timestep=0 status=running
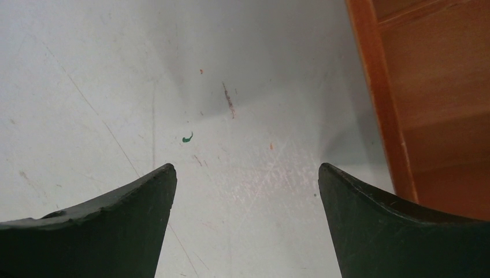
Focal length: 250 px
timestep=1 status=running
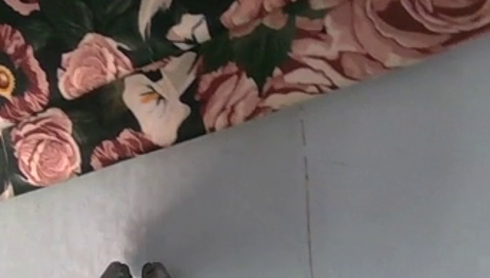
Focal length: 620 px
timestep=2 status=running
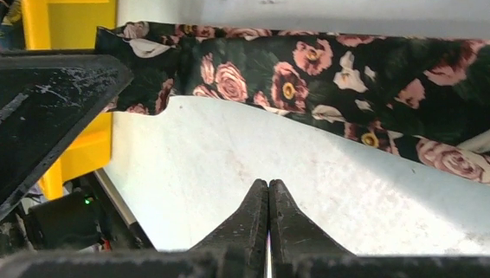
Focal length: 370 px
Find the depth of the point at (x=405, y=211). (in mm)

141 mm

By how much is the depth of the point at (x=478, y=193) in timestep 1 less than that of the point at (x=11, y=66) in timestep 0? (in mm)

97 mm

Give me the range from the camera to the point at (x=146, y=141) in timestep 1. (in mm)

126 mm

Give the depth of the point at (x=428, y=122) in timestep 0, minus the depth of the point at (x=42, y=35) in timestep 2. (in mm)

-119 mm

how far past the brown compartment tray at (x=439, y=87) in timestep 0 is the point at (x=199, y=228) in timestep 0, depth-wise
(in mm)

102 mm

